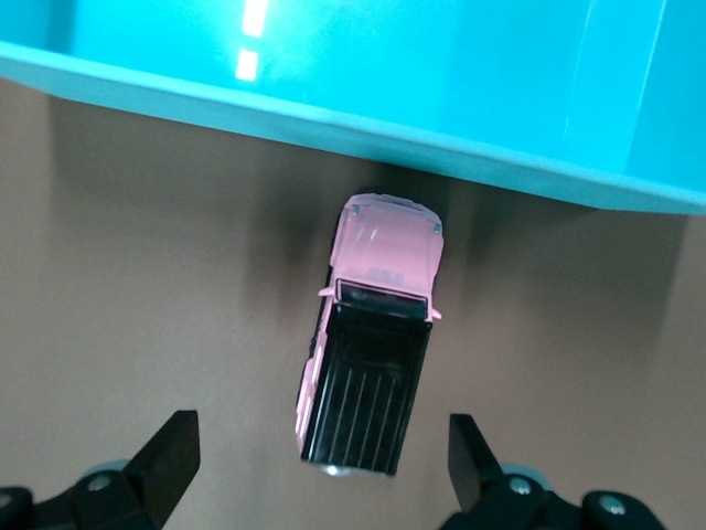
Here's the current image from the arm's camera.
Moving the turquoise bin seen at (567, 99) horizontally to reach the car: right or left? -> left
After the gripper moves 4cm in its pointing direction, are the fingertips beyond the point level with the turquoise bin seen at (567, 99)? -> no
Vertical direction only, in the image: which way is the turquoise bin seen at (567, 99) from the car, up or down? -> up
